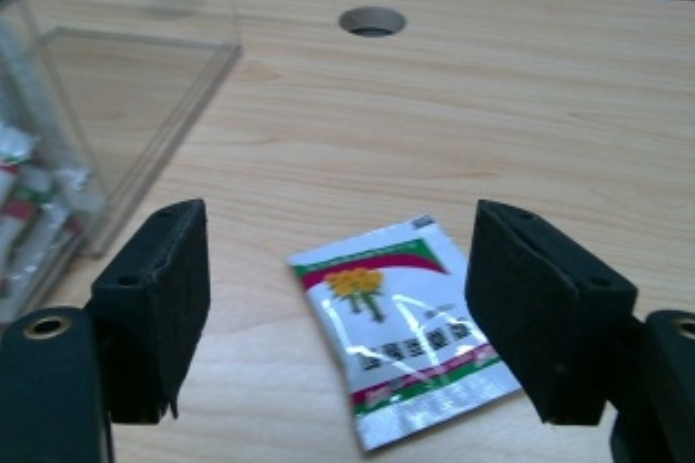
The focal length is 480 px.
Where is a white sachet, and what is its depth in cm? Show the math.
Location: (401, 324)
Edges: (369, 233), (441, 421)
Span in pixels = sqrt((441 - 369)^2 + (421 - 233)^2) = 201 px
Real span: about 8.0 cm
Depth = focal length * real span / span in pixels = 480 * 8.0 / 201 = 19.1 cm
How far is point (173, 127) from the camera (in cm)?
25.3
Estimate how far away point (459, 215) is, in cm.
22.1
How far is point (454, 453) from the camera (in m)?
0.15
